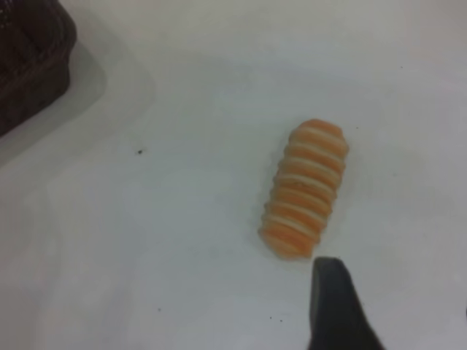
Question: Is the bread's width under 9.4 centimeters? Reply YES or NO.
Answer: YES

